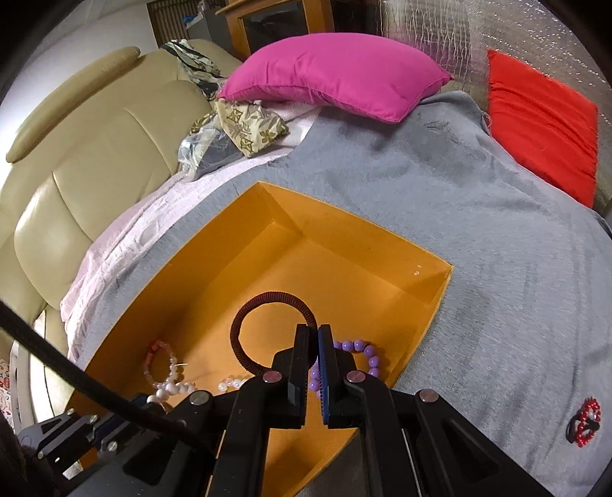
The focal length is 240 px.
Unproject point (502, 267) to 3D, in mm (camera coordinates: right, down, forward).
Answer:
(213, -3, 197)

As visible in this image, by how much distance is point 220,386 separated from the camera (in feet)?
0.55

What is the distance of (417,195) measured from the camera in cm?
28.1

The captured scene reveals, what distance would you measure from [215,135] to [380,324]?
46.9 centimetres

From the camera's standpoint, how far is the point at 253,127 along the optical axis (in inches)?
16.10

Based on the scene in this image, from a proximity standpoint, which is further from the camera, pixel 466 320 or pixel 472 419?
pixel 466 320

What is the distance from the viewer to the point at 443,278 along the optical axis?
0.500 ft

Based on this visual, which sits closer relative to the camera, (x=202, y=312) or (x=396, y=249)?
(x=396, y=249)

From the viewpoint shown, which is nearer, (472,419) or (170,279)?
(472,419)

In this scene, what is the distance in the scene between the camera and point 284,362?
0.09 meters

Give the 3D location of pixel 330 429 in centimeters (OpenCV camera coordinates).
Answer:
(1.5, 11.9, 14.6)

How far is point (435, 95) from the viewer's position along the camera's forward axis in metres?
0.32

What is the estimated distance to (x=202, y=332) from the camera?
20.6cm

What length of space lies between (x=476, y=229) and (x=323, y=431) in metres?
0.27

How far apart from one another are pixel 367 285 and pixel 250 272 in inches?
4.63

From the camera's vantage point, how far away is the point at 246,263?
24.5cm

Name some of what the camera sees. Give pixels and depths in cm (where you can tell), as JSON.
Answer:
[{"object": "magenta pillow", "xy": [337, 77], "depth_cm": 23.8}, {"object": "dark red coiled ring", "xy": [245, 325]}, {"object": "grey blanket", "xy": [478, 237], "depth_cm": 22.5}, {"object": "red cushion", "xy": [543, 126]}]

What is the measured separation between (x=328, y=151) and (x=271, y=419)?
0.39 m
